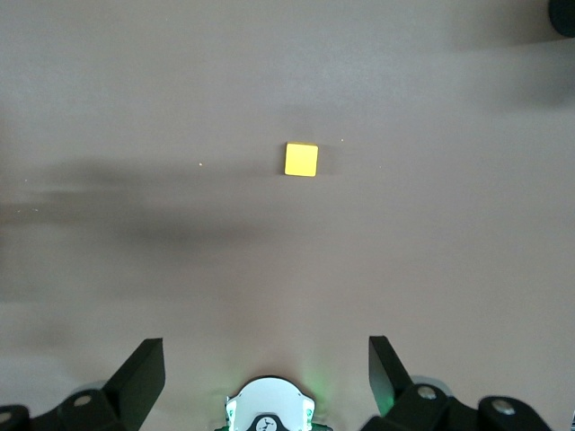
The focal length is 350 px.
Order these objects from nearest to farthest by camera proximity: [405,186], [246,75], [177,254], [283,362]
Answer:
1. [246,75]
2. [405,186]
3. [177,254]
4. [283,362]

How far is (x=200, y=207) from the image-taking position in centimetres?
63.5

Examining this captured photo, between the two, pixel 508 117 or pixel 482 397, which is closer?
pixel 508 117

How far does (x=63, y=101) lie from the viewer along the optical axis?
581 mm

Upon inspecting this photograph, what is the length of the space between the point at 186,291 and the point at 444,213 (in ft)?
1.684

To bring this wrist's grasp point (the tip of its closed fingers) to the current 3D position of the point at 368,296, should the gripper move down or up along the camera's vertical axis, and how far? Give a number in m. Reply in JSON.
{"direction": "down", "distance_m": 0.098}

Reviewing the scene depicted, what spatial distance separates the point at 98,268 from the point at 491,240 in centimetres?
75.6

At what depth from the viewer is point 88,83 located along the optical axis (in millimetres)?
573

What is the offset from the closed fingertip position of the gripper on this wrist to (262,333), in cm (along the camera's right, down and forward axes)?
(-4.5, 18.0, 55.0)

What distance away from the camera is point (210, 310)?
69.8 cm

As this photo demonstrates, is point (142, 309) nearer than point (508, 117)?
No

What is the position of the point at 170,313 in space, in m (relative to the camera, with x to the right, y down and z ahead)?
(-0.242, 0.196, 0.701)

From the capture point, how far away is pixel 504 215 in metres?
0.636

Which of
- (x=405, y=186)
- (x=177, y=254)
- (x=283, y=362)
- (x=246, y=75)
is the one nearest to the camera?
(x=246, y=75)

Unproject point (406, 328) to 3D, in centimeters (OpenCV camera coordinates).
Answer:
(23.9, 22.8, 70.8)

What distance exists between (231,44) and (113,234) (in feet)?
1.323

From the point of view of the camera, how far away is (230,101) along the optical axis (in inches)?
22.85

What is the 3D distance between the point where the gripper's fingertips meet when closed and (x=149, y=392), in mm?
54

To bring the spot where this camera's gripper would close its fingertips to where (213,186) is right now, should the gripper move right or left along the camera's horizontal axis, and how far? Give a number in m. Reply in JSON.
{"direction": "left", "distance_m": 0.126}

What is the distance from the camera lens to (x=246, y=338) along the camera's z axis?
0.717 metres

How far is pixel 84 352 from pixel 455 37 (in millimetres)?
924

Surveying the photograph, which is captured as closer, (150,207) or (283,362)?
(150,207)

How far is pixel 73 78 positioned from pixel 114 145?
12.2 cm

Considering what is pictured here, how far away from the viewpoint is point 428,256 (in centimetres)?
66.0

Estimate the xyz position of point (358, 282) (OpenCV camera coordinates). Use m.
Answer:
(0.135, 0.128, 0.677)

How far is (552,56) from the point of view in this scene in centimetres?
55.7

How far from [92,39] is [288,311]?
588mm
